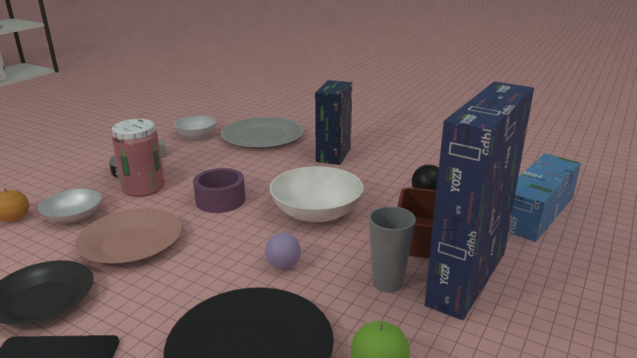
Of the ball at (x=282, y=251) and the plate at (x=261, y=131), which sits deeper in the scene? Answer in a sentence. In this photo, of the ball at (x=282, y=251) and the plate at (x=261, y=131), the more distant one is the plate.
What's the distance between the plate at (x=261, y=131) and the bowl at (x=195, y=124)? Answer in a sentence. The vector from the plate at (x=261, y=131) to the bowl at (x=195, y=124) has a length of 17.0 centimeters.
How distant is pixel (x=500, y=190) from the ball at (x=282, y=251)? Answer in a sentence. Taking depth into account, the ball at (x=282, y=251) and pixel (x=500, y=190) are 32.7 centimeters apart.
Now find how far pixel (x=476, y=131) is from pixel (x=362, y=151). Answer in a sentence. Pixel (x=476, y=131) lies at a distance from pixel (x=362, y=151) of about 64.0 centimeters.
